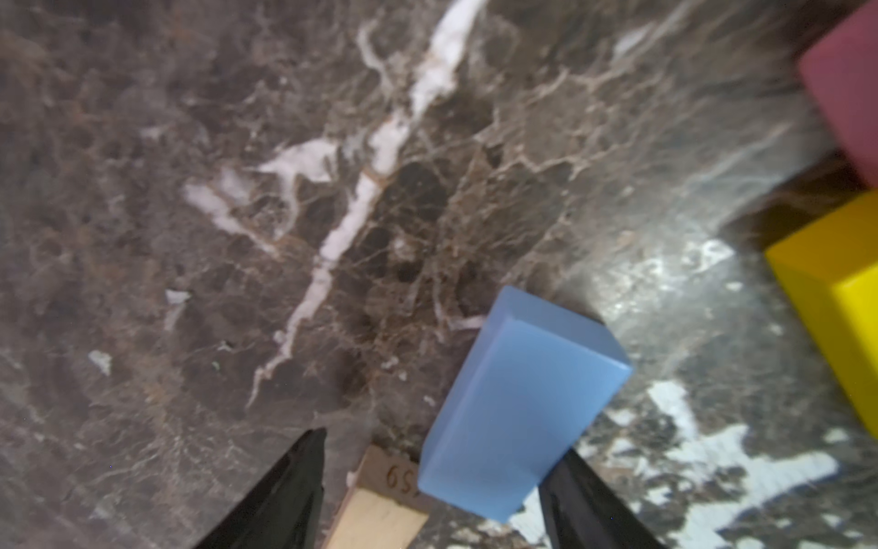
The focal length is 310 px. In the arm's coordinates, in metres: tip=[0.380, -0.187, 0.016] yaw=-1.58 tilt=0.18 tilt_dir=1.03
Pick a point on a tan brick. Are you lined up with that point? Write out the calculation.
Tan brick: at (380, 508)
Where the gripper would land: (429, 446)
Gap right in the image ≈ -0.014 m
Gap up in the image ≈ -0.016 m
Image right, in the arm's axes = (cos(yaw), sin(yaw)) = (cos(-1.58), sin(-1.58)) = (-0.009, -1.000)
Image up, in the arm's axes = (-sin(yaw), cos(yaw)) = (1.000, -0.009)
Move = gap right × image right + gap up × image up = -0.014 × (-0.009, -1.000) + (-0.016) × (1.000, -0.009) = (-0.016, 0.014) m
New position = tip + move = (0.380, -0.187) + (-0.016, 0.014) = (0.364, -0.173) m
Distance to move = √((-0.016)² + 0.014²) = 0.021 m
Lined up (within 0.02 m)? 0.021 ≥ 0.02, so no
